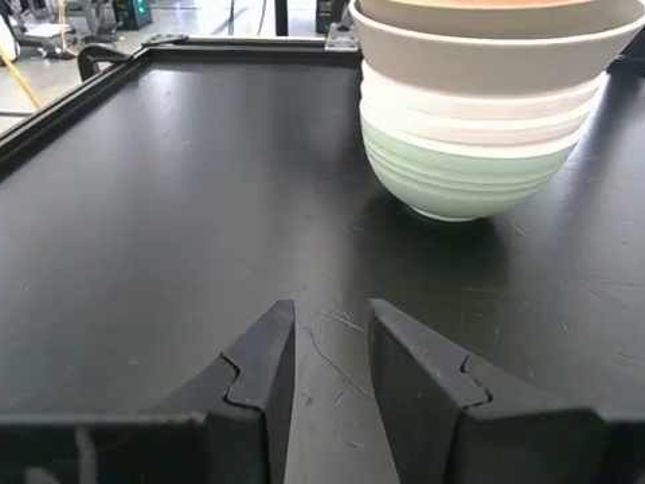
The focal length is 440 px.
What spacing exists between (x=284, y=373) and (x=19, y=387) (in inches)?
8.15

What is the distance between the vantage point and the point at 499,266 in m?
0.298

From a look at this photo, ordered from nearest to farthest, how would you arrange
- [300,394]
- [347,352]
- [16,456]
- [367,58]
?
[16,456] < [300,394] < [347,352] < [367,58]

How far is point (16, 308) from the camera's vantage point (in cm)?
25.3

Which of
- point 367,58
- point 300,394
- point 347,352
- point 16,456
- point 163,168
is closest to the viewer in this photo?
point 16,456

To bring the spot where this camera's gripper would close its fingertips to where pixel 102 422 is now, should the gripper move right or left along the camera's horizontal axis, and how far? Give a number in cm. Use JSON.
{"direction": "left", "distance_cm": 2.0}

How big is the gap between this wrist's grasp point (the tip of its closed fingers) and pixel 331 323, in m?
0.147

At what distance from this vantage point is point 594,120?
49.8cm

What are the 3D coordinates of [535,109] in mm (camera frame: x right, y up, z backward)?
(113, 71, -240)

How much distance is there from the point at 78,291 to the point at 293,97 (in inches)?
14.49

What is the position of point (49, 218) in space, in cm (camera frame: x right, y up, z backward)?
(-21.7, 1.9, -32.9)

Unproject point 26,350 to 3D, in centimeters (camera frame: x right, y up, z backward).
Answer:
(-16.6, -6.0, -22.9)

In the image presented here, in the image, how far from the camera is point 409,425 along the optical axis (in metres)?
0.079

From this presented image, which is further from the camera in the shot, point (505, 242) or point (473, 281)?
point (505, 242)

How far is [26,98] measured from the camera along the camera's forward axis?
9.514ft

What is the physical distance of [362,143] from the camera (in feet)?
1.452

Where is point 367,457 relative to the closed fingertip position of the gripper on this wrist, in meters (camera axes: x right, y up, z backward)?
(0.017, -0.076, -0.083)

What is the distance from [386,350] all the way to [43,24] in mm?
4966

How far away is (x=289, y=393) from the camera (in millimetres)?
86

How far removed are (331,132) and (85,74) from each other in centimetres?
42.1

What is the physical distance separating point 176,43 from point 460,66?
61.5 cm

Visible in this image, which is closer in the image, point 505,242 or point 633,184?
point 505,242

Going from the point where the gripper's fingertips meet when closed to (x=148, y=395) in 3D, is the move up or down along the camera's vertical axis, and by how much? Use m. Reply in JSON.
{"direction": "down", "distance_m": 0.057}

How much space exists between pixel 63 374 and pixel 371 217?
0.231 metres

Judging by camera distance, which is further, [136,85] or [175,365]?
[136,85]

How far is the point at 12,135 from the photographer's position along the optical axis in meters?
0.416

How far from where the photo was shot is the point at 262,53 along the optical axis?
2.221ft
